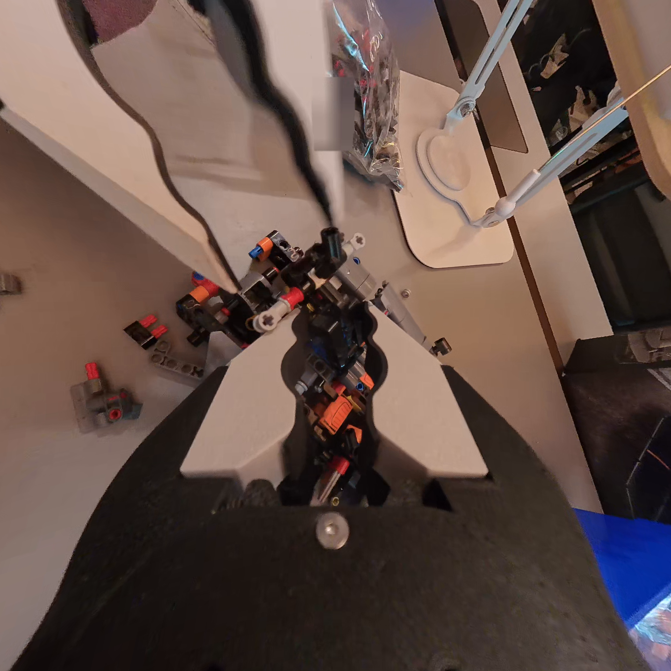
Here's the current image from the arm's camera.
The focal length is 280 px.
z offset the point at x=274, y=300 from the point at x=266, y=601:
121 mm
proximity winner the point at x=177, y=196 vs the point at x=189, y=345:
the point at x=177, y=196
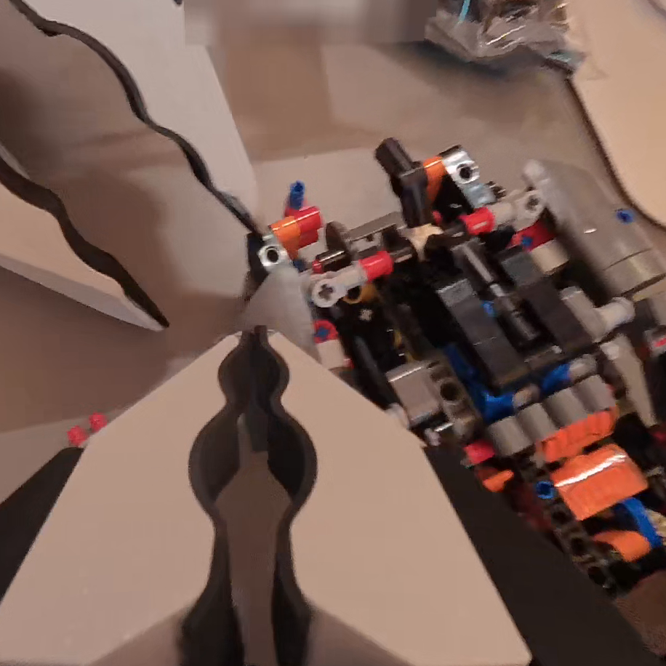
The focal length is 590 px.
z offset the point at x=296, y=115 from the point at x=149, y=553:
165 mm
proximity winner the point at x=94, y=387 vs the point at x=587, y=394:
the point at x=587, y=394
